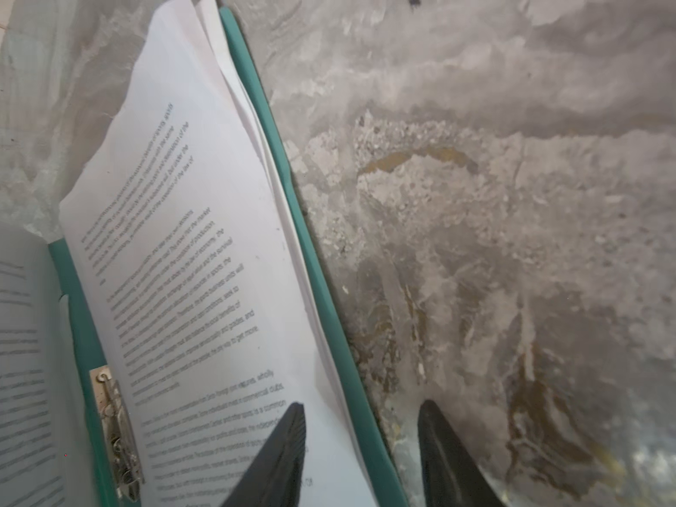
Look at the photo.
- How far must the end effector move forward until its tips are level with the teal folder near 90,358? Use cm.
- 10.9 cm
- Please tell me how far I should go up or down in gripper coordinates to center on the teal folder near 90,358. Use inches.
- 3.3 in down
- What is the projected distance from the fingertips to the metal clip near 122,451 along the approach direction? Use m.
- 0.067 m
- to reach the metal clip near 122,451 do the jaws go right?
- no
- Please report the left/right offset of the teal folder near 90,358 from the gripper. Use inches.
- 8.3 in left
